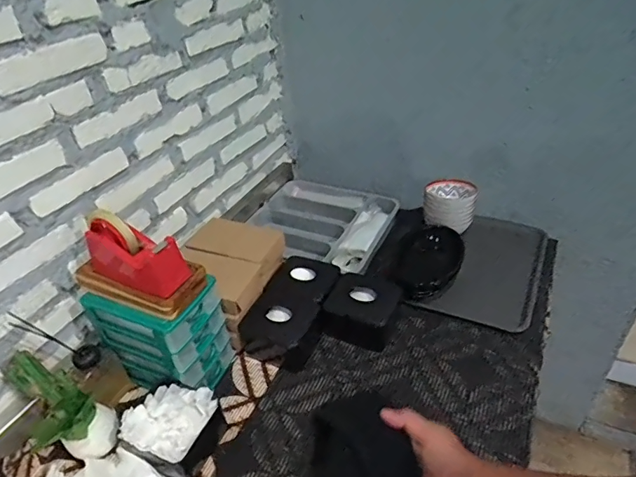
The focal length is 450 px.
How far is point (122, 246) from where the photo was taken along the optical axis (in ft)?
2.291

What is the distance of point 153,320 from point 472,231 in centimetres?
87.7

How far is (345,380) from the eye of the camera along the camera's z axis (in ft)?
2.734

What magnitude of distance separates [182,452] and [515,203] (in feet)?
3.213

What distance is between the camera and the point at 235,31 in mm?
1062

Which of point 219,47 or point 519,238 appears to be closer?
point 219,47

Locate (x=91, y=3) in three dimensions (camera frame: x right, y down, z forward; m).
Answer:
(-0.363, -0.376, 0.722)

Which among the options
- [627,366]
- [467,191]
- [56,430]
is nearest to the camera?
[56,430]

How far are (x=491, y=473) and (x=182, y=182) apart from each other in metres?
0.814

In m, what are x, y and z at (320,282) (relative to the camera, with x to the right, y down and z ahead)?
(0.006, 0.091, 0.932)

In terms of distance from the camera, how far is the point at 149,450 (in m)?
0.682

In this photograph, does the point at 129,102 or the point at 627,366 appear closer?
the point at 129,102

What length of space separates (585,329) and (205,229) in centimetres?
130.3

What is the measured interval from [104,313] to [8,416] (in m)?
0.231

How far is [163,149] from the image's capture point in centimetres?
93.4

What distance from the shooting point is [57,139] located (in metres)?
0.721

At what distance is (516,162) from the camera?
41.00 inches

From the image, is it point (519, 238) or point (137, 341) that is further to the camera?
point (519, 238)

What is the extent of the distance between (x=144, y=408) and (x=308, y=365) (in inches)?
11.48

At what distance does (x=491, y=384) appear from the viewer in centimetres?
80.4

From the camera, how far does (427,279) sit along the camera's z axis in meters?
0.947

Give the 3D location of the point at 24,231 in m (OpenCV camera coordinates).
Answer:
(-0.454, -0.010, 0.697)

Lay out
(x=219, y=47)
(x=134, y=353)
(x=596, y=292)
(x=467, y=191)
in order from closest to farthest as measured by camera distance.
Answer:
(x=134, y=353) < (x=219, y=47) < (x=467, y=191) < (x=596, y=292)
